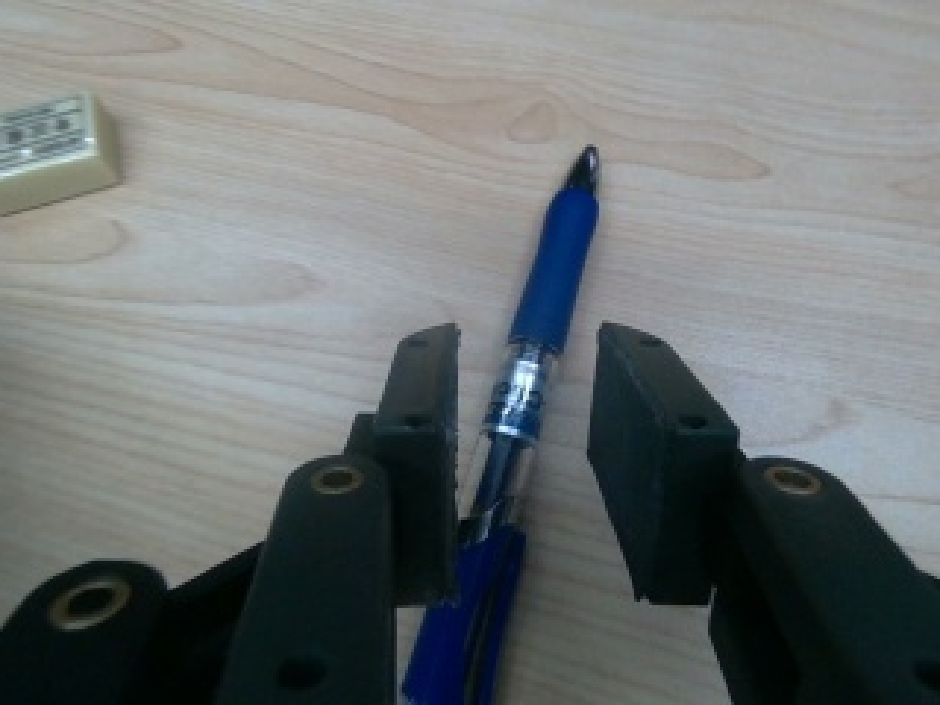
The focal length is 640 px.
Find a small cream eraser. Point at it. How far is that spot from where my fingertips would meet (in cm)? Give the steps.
Where the fingertips would meet: at (513, 389), depth ≈ 11.2 cm
Small cream eraser: at (36, 151), depth ≈ 15.2 cm
Ahead = object depth - fingertip depth = 15.2 - 11.2 = 4.0 cm
Right of the fingertips ≈ -11.1 cm
Down from the fingertips ≈ -5.5 cm
Total distance = √(ahead² + right² + down²) = √(4.0² + (-11.1)² + (-5.5)²) = 13.0 cm
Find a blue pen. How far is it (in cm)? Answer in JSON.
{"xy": [553, 277], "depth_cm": 13.6}
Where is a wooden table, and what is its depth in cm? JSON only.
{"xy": [870, 177], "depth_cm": 15.3}
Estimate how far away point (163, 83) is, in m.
0.17
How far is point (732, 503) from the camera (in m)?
0.07
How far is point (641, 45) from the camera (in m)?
0.17
